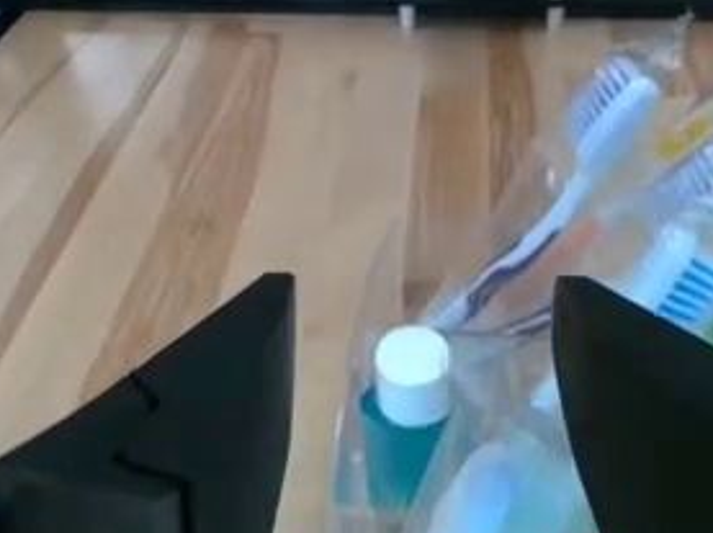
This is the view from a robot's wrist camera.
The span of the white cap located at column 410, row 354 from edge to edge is 2 cm.
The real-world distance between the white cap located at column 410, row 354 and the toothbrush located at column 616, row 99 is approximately 9 cm.
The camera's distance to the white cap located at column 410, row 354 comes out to 25 cm.
